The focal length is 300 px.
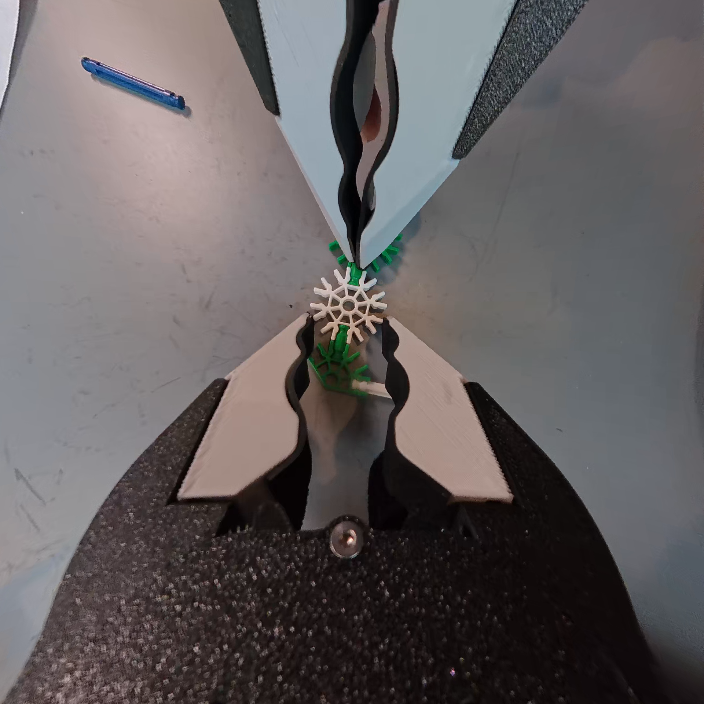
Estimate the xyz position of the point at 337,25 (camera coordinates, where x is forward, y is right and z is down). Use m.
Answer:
(0.073, -0.004, -0.081)

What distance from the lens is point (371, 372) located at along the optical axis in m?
0.152

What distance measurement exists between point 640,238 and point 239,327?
223mm

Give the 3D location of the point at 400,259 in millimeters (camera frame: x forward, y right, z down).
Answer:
(158, 26, -50)

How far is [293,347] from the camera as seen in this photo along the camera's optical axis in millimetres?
110

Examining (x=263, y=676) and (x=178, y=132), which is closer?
(x=263, y=676)

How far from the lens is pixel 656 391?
0.510 feet

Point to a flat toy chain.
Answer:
(344, 331)

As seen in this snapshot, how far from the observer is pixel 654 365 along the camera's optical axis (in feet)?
0.515

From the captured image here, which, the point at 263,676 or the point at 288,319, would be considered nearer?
the point at 263,676

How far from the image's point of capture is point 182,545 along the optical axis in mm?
54

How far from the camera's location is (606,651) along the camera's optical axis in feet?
0.141

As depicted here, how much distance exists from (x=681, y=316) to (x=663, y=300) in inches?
0.51

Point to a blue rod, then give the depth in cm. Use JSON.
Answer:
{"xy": [131, 82], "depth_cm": 15.6}

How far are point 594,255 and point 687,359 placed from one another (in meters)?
0.073

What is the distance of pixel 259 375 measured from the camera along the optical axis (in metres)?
0.097

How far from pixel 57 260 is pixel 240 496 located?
173 millimetres

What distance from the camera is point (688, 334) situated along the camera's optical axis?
0.521ft

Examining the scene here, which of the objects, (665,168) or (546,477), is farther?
(665,168)
